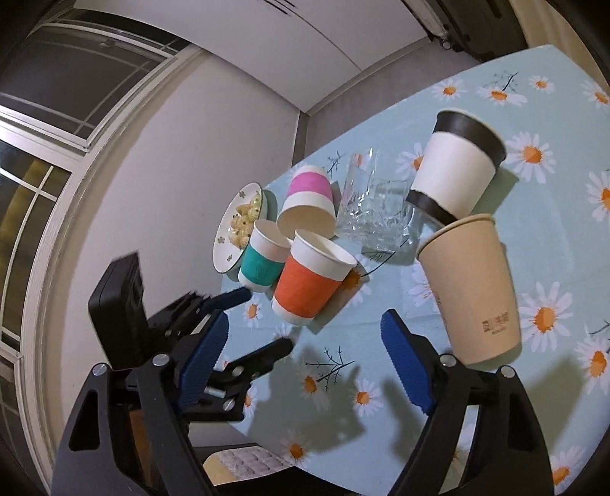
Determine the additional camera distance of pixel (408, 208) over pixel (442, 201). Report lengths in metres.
0.045 meters.

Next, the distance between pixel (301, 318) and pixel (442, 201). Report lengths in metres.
0.184 meters.

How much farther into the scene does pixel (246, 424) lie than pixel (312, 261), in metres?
0.079 meters.

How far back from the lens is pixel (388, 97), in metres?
0.916 meters.

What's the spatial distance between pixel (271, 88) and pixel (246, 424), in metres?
1.655 meters.

